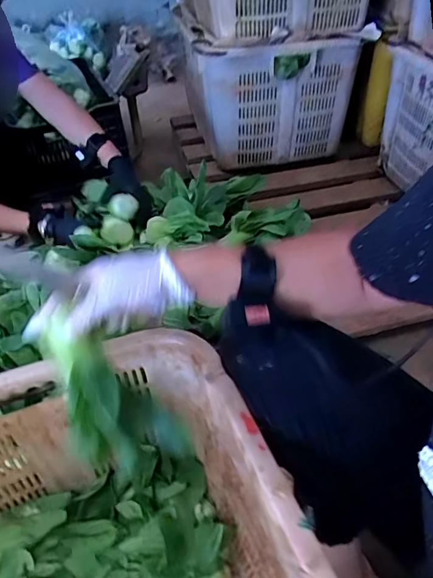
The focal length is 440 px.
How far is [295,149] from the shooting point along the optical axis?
130.9 centimetres

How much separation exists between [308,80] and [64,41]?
1.713 m

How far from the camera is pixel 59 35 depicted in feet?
7.566

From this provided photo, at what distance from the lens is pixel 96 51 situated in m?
2.273

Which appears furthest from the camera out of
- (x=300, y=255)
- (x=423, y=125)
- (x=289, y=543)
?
(x=423, y=125)

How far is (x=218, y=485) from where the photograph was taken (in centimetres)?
66.1

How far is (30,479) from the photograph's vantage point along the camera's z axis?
25.17 inches

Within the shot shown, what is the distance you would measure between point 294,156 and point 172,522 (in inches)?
41.55

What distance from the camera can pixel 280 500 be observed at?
0.406 metres

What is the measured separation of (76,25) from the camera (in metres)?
2.215

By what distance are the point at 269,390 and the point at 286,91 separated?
969mm

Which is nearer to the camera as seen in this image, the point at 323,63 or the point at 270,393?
the point at 270,393

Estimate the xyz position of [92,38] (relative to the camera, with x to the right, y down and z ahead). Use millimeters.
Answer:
(-646, -1300, 2265)

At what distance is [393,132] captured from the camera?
1.184m

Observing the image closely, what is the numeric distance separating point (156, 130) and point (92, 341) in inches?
63.68

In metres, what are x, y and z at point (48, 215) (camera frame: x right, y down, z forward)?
(-0.374, -0.164, 0.974)

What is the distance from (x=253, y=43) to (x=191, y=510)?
1034mm

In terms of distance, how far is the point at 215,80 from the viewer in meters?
1.119

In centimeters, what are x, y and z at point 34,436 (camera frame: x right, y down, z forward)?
(-24.6, 19.9, 58.9)

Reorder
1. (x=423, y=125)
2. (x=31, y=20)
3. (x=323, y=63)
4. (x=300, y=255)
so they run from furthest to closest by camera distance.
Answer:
(x=31, y=20) > (x=323, y=63) > (x=423, y=125) > (x=300, y=255)

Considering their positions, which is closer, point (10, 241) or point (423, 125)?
point (423, 125)

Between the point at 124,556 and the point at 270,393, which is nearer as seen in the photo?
the point at 270,393

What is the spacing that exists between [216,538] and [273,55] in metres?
1.062
